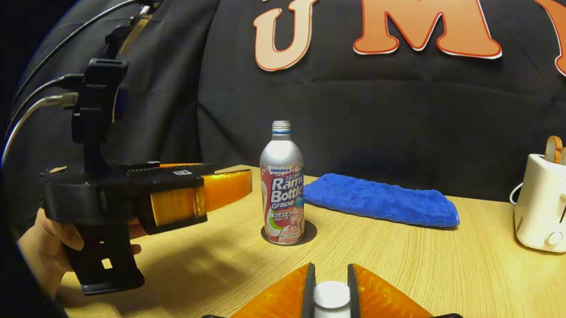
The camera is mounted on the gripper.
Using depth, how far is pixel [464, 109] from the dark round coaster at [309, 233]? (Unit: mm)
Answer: 416 mm
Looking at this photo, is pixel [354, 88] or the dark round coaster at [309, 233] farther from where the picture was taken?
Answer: Pixel [354, 88]
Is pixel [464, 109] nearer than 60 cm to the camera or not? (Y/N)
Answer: Y
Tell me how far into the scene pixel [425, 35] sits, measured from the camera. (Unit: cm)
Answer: 33.0 cm
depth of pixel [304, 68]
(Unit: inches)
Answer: 22.1 in
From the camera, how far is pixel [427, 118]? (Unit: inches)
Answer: 15.6 in
